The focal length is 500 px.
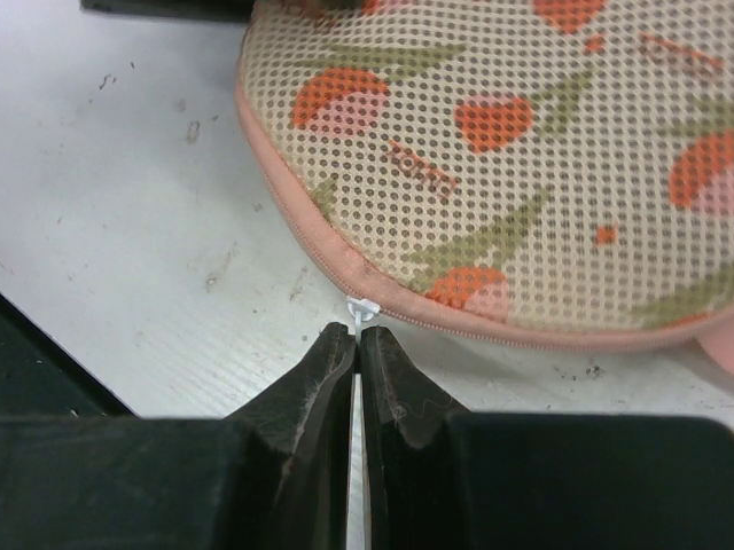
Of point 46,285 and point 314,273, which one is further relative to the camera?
point 46,285

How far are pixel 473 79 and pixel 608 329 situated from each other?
0.08 meters

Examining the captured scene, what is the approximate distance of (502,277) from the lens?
0.428ft

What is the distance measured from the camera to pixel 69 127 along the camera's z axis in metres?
0.24

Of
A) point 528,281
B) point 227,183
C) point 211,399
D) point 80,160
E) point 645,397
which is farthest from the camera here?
point 80,160

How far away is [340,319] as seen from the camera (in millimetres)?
186

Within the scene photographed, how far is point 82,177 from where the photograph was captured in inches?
9.09

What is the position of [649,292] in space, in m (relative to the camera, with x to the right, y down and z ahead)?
(0.073, 0.005, 0.127)

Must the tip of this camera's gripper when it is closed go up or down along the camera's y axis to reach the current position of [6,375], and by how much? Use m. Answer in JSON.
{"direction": "down", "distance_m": 0.025}

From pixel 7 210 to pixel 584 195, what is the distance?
0.25 metres

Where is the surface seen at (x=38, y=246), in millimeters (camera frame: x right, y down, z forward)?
(-150, -13, 225)

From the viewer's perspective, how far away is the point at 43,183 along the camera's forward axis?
0.770 feet

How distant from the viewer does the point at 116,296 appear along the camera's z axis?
210 mm

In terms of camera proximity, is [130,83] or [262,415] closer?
[262,415]

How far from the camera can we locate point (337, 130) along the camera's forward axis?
5.80 inches

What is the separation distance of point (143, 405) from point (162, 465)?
183 millimetres

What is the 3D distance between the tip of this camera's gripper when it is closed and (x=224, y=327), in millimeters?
70

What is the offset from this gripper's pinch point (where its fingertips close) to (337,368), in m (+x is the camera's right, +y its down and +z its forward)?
(-0.003, 0.002, -0.043)

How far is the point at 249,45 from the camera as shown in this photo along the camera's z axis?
15.9 cm

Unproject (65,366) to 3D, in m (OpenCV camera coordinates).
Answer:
(-0.126, 0.038, 0.206)

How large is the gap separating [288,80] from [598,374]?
13.6 centimetres

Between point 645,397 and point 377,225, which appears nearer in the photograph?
point 377,225

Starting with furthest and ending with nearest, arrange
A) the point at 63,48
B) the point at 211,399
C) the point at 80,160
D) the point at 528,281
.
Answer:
the point at 63,48 > the point at 80,160 > the point at 211,399 > the point at 528,281

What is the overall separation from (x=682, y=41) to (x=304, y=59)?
0.11 metres

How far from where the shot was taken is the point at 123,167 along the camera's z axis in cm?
22.7

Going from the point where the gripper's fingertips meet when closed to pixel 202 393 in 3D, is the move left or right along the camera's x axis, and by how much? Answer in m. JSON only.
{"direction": "left", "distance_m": 0.060}

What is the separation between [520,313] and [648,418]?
0.317ft
